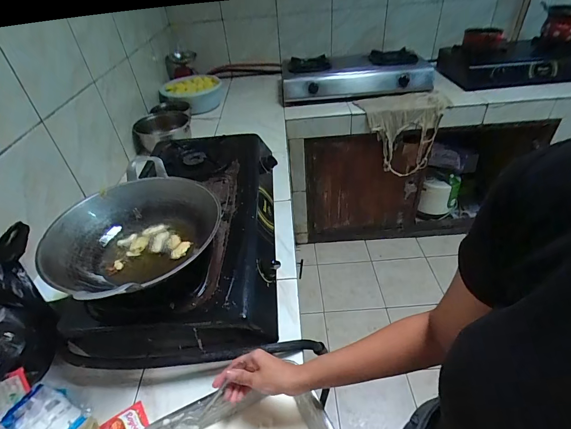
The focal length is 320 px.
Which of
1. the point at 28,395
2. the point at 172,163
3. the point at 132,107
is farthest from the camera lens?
the point at 132,107

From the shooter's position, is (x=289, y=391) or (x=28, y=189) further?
(x=28, y=189)

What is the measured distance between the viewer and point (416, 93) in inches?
56.45

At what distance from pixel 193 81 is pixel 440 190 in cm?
138.9

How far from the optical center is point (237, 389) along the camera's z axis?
0.499 metres

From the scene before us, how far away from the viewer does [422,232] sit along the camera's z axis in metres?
1.829

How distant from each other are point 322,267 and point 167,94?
111.1cm

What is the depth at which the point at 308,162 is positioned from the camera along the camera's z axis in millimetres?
1542

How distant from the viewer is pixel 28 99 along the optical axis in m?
0.732

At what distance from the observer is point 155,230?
650 mm

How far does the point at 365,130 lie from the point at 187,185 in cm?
100.8

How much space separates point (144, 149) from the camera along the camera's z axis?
3.924 feet

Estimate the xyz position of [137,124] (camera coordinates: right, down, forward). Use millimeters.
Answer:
(-527, -320, 1151)

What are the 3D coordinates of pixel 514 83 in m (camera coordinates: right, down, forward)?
(1.027, -0.588, 1.446)

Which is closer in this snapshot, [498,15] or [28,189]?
[28,189]

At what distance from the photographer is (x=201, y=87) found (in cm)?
147.0

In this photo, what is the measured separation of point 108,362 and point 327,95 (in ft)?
4.377

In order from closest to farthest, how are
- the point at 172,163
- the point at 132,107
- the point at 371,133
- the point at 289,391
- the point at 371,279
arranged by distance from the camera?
the point at 289,391 → the point at 172,163 → the point at 132,107 → the point at 371,133 → the point at 371,279

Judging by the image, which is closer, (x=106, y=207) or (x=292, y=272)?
(x=106, y=207)

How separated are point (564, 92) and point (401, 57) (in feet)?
2.402

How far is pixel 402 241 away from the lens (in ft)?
5.980

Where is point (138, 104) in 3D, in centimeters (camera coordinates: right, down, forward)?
(-56.7, -42.4, 124.6)

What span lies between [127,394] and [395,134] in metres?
1.372
